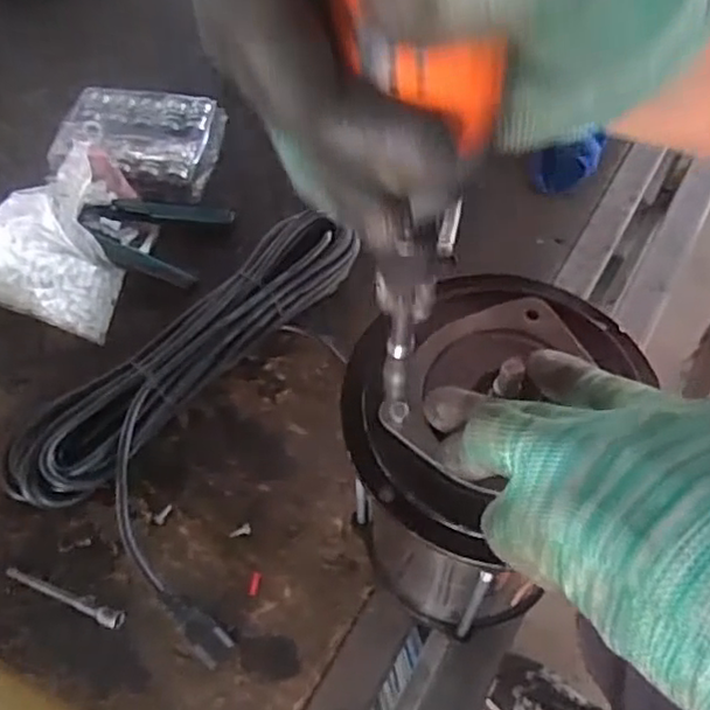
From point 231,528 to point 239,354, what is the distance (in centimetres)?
14.9

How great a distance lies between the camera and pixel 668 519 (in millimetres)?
222

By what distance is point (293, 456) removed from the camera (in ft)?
1.992

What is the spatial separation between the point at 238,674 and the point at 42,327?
14.17 inches

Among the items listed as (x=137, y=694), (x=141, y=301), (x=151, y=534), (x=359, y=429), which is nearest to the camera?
(x=359, y=429)

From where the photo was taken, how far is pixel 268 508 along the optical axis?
0.585 meters

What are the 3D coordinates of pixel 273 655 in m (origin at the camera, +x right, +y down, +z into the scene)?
(-0.058, 0.211, 0.518)

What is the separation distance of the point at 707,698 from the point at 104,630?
43.6cm

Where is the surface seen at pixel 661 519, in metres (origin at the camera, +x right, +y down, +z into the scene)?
(0.090, 0.048, 0.222)

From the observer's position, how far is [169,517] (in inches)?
22.55

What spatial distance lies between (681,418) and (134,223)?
1.980 feet

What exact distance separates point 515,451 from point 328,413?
37.3cm

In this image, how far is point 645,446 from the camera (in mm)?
240

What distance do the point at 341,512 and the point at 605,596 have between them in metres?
0.369

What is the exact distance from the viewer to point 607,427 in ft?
0.823

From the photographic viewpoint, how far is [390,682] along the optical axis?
515 mm

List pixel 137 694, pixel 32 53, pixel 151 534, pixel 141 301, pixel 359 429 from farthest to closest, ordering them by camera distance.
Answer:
1. pixel 32 53
2. pixel 141 301
3. pixel 151 534
4. pixel 137 694
5. pixel 359 429

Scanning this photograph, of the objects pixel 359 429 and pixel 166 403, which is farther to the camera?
pixel 166 403

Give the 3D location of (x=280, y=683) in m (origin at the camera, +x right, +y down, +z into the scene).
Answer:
(-0.052, 0.226, 0.507)

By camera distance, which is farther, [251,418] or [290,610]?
[251,418]

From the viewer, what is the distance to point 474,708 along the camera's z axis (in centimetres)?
51.3

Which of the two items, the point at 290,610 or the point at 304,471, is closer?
the point at 290,610

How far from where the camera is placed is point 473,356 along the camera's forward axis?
34.7 cm
